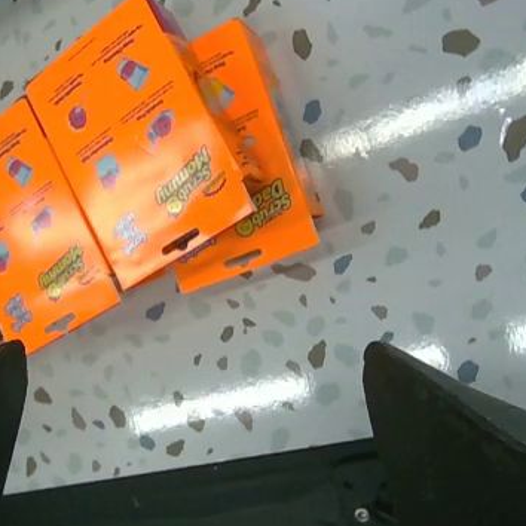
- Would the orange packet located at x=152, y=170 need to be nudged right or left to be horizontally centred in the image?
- Right
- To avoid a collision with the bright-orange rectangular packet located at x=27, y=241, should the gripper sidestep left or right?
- Right
